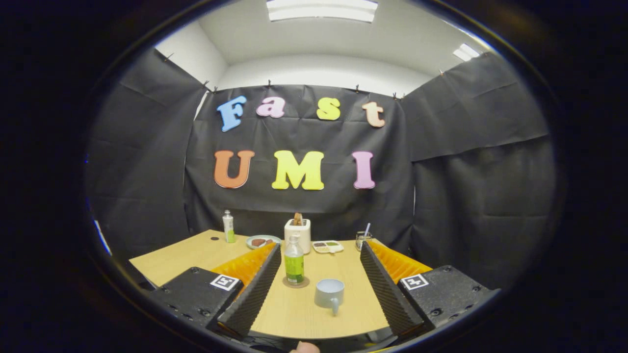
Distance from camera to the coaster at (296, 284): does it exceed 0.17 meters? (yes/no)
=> Yes
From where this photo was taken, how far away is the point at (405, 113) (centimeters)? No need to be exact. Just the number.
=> 114
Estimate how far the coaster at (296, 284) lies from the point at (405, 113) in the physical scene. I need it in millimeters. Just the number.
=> 1560
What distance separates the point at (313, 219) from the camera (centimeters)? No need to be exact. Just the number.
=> 101
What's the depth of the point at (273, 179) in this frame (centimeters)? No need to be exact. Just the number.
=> 104
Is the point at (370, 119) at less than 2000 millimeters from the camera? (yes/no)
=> Yes
